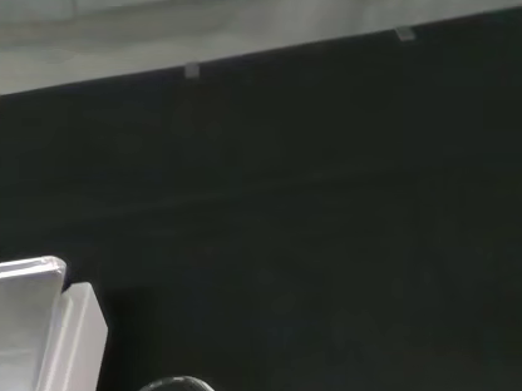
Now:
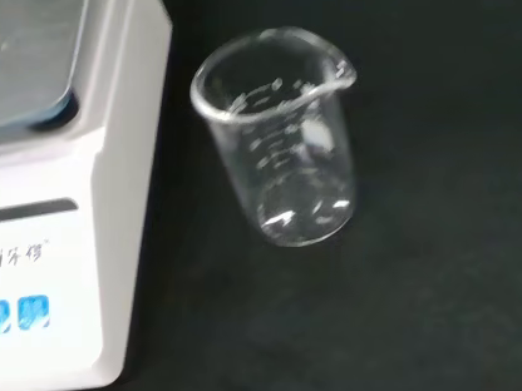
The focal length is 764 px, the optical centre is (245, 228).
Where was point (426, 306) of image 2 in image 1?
out of view
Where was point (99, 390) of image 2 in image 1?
out of view
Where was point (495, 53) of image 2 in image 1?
[341, 378]
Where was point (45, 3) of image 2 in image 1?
[16, 327]
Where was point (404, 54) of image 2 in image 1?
[279, 371]
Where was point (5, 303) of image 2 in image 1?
out of view
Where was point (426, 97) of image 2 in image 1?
out of view
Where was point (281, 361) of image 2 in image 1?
out of view
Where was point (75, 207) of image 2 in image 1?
out of view
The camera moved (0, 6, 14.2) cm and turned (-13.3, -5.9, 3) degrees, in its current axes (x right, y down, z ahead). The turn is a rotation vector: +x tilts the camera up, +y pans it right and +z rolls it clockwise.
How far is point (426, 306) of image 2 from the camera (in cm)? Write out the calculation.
Match in image 1: out of view, so can't triangulate
Depth by eye ~ 29.0 cm
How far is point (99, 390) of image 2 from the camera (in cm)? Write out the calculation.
Match in image 1: out of view, so can't triangulate
Depth by eye ~ 30.3 cm
